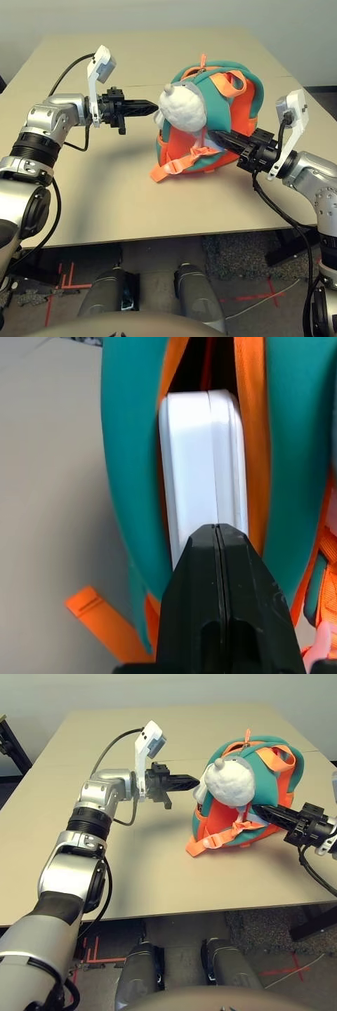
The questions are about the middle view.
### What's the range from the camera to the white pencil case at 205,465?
It's 4.5 inches away.

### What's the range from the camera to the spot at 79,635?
It's 10.0 inches away.

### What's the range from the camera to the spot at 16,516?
It's 13.1 inches away.

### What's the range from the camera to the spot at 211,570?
It's 3.6 inches away.

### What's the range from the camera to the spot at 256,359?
It's 4.4 inches away.

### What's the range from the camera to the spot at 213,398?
It's 4.6 inches away.

